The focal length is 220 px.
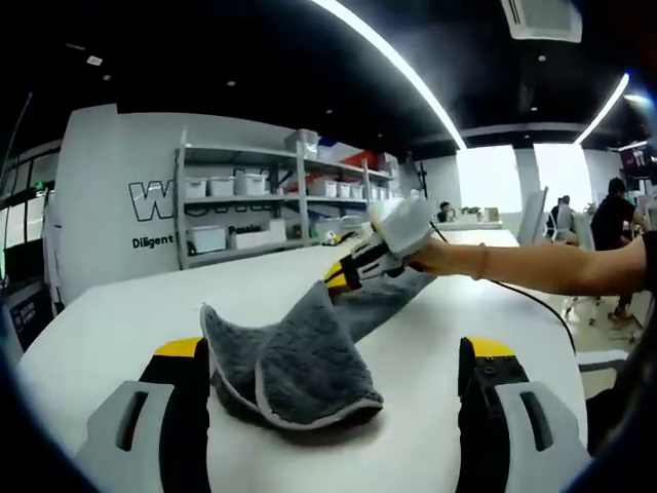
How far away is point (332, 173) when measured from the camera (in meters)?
3.790

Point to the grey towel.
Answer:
[303, 359]

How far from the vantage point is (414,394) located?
14.2cm

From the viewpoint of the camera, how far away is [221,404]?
0.136 m

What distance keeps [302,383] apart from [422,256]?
23.4cm

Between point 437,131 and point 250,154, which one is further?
point 437,131

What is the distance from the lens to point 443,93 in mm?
2644

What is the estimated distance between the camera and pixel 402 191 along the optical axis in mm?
5482

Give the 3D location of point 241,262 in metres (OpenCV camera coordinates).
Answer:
(-0.436, 0.080, 0.981)

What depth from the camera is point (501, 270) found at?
255 mm

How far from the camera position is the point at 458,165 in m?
4.945

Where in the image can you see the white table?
[123,317]

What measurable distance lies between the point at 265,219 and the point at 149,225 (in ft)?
5.433

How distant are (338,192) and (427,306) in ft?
10.373

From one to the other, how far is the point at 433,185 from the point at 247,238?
205.93 inches

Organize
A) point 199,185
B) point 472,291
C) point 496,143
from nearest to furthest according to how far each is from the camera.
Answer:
point 472,291, point 199,185, point 496,143

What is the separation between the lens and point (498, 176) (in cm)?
416.8

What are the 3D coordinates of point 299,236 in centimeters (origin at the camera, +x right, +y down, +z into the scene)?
(-49.3, -13.0, 317.9)

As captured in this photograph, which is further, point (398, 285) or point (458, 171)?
point (458, 171)
